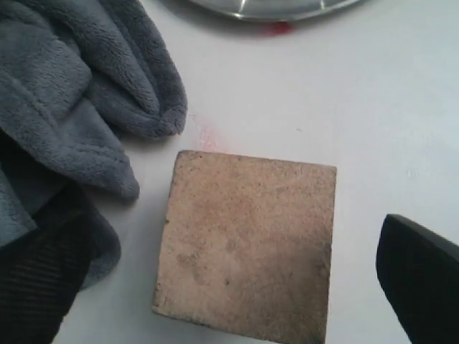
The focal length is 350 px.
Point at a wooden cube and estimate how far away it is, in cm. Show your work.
Position in the image: (247, 244)
Edges: (162, 237), (330, 257)
Size in the image = √((330 - 162)² + (257 - 237)²) = 169 px
Physical size ≈ 7.4 cm
Distance from the camera = focal length · physical size / size in the image = 350 · 7.4 / 169 = 15.3 cm
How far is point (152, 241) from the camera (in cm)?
24.6
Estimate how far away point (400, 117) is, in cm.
23.9
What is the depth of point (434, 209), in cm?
22.3
